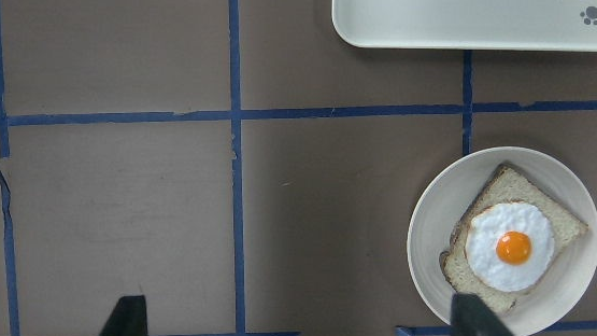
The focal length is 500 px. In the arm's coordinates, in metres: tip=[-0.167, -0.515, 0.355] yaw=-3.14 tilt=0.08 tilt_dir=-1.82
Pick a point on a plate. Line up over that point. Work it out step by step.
Plate: pixel (450, 194)
Spot straight below the gripper: (263, 173)
Gap right in the image ≈ 0.194 m
Gap up in the image ≈ -0.025 m
Image right, in the arm's axes = (cos(yaw), sin(yaw)) = (cos(-3.14), sin(-3.14)) = (-1.000, -0.002)
Image up, in the arm's axes = (-sin(yaw), cos(yaw)) = (0.002, -1.000)
Move = gap right * image right + gap up * image up = 0.194 * (-1.000, -0.002) + (-0.025) * (0.002, -1.000) = (-0.194, 0.025) m
New position = tip + move = (-0.167, -0.515) + (-0.194, 0.025) = (-0.361, -0.490) m
Length of the move = sqrt((-0.194)^2 + 0.025^2) = 0.196 m
Lined up before the move (within 0.02 m)? 0.196 >= 0.02, so no
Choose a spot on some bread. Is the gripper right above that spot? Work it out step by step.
Bread: pixel (507, 185)
Spot straight below the gripper: (263, 173)
Gap right in the image ≈ 0.246 m
Gap up in the image ≈ -0.015 m
Image right, in the arm's axes = (cos(yaw), sin(yaw)) = (cos(-3.14), sin(-3.14)) = (-1.000, -0.002)
Image up, in the arm's axes = (-sin(yaw), cos(yaw)) = (0.002, -1.000)
Move = gap right * image right + gap up * image up = 0.246 * (-1.000, -0.002) + (-0.015) * (0.002, -1.000) = (-0.246, 0.015) m
New position = tip + move = (-0.167, -0.515) + (-0.246, 0.015) = (-0.413, -0.500) m
Length of the move = sqrt((-0.246)^2 + 0.015^2) = 0.246 m
Lined up (within 0.02 m)? 0.246 >= 0.02, so no
